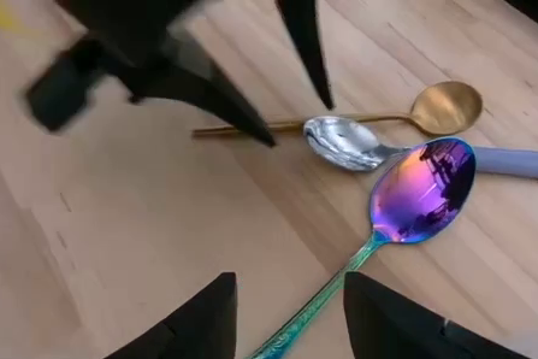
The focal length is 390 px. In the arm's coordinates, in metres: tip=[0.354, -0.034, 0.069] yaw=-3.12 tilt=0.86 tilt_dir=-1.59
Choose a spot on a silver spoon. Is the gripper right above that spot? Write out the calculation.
Silver spoon: pixel (341, 139)
Where the gripper would land: (273, 344)
Offset right in the image ~ 0.039 m
Offset up in the image ~ 0.112 m
Image right, in the arm's axes = (cos(yaw), sin(yaw)) = (cos(-3.12), sin(-3.12)) = (-1.000, -0.022)
Image up, in the arm's axes = (-sin(yaw), cos(yaw)) = (0.022, -1.000)
Move = offset right * image right + offset up * image up = 0.039 * (-1.000, -0.022) + 0.112 * (0.022, -1.000) = (-0.037, -0.113) m
Target = tip + move = (0.354, -0.034) + (-0.037, -0.113) = (0.317, -0.147) m
Length of the move = sqrt((-0.037)**2 + (-0.113)**2) = 0.119 m
Lined up (within 0.02 m)? 0.119 >= 0.02, so no
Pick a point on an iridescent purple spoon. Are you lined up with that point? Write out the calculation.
Iridescent purple spoon: pixel (421, 190)
Where the gripper would land: (273, 344)
Offset right in the image ~ 0.078 m
Offset up in the image ~ 0.075 m
Image right, in the arm's axes = (cos(yaw), sin(yaw)) = (cos(-3.12), sin(-3.12)) = (-1.000, -0.022)
Image up, in the arm's axes = (-sin(yaw), cos(yaw)) = (0.022, -1.000)
Move = offset right * image right + offset up * image up = 0.078 * (-1.000, -0.022) + 0.075 * (0.022, -1.000) = (-0.076, -0.077) m
Target = tip + move = (0.354, -0.034) + (-0.076, -0.077) = (0.278, -0.111) m
Length of the move = sqrt((-0.076)**2 + (-0.077)**2) = 0.108 m
Lined up (within 0.02 m)? 0.108 >= 0.02, so no
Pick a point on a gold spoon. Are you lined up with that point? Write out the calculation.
Gold spoon: pixel (445, 113)
Where the gripper would land: (273, 344)
Offset right in the image ~ 0.116 m
Offset up in the image ~ 0.149 m
Image right, in the arm's axes = (cos(yaw), sin(yaw)) = (cos(-3.12), sin(-3.12)) = (-1.000, -0.022)
Image up, in the arm's axes = (-sin(yaw), cos(yaw)) = (0.022, -1.000)
Move = offset right * image right + offset up * image up = 0.116 * (-1.000, -0.022) + 0.149 * (0.022, -1.000) = (-0.113, -0.152) m
Target = tip + move = (0.354, -0.034) + (-0.113, -0.152) = (0.241, -0.186) m
Length of the move = sqrt((-0.113)**2 + (-0.152)**2) = 0.189 m
Lined up (within 0.02 m)? 0.189 >= 0.02, so no
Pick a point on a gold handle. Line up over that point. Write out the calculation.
Gold handle: pixel (284, 125)
Where the gripper would land: (273, 344)
Offset right in the image ~ 0.008 m
Offset up in the image ~ 0.130 m
Image right, in the arm's axes = (cos(yaw), sin(yaw)) = (cos(-3.12), sin(-3.12)) = (-1.000, -0.022)
Image up, in the arm's axes = (-sin(yaw), cos(yaw)) = (0.022, -1.000)
Move = offset right * image right + offset up * image up = 0.008 * (-1.000, -0.022) + 0.130 * (0.022, -1.000) = (-0.005, -0.130) m
Target = tip + move = (0.354, -0.034) + (-0.005, -0.130) = (0.349, -0.164) m
Length of the move = sqrt((-0.005)**2 + (-0.130)**2) = 0.130 m
Lined up already (within 0.02 m)? 0.130 >= 0.02, so no
